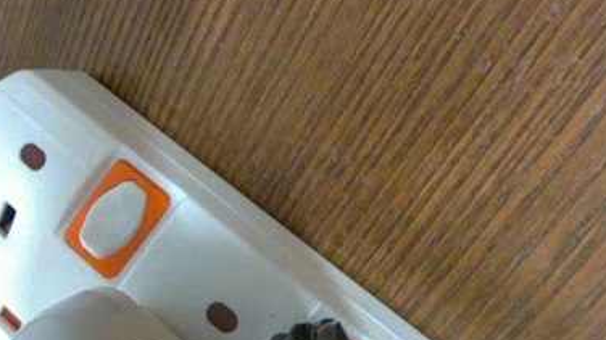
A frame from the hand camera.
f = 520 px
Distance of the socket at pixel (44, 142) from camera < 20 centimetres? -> yes
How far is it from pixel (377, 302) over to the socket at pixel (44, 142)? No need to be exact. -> 8 centimetres
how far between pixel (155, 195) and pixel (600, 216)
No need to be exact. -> 9 centimetres
